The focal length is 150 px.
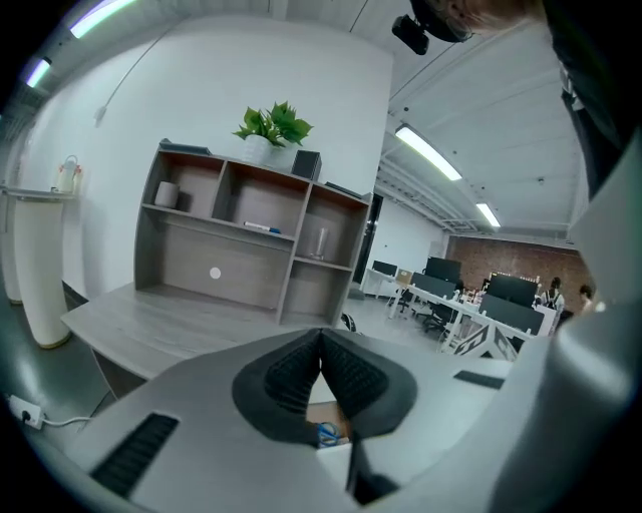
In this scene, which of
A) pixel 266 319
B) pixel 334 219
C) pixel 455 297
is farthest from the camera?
pixel 455 297

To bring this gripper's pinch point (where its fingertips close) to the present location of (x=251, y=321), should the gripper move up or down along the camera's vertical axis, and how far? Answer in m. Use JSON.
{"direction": "down", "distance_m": 0.191}

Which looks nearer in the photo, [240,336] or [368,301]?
[240,336]

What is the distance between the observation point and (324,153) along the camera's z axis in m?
0.62

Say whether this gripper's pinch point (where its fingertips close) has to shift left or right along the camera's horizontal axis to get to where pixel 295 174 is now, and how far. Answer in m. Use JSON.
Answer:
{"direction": "left", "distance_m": 0.096}

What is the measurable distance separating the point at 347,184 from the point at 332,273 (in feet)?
1.40

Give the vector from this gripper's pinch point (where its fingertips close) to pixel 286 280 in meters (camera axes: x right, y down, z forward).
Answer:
(-0.127, 0.033, 0.420)

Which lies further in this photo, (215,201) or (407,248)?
(407,248)

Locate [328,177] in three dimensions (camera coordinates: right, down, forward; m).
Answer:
(0.040, -0.357, 0.639)

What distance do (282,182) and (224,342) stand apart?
23.20 inches

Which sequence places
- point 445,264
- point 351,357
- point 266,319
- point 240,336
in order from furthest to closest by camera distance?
point 445,264, point 266,319, point 240,336, point 351,357

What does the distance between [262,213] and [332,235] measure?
0.32 meters

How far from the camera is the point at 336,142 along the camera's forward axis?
2.037 ft

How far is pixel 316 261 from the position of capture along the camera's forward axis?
0.56 m

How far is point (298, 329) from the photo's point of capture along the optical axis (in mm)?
554

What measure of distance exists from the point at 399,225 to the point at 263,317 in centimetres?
413.6

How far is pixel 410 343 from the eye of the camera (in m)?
1.84

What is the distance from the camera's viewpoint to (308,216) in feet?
2.12

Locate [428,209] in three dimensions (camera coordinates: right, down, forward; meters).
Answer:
(3.030, -1.288, 3.561)

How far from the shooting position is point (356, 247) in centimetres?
60.9

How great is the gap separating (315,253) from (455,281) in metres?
2.28

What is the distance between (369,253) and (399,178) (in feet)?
6.10

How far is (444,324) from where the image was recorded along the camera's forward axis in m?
2.18

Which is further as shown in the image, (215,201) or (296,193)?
(296,193)

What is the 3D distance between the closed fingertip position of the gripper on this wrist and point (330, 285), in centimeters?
61.7

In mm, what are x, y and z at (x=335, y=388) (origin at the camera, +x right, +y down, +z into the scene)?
(11, 91, 84)

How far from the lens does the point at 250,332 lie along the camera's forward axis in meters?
0.45
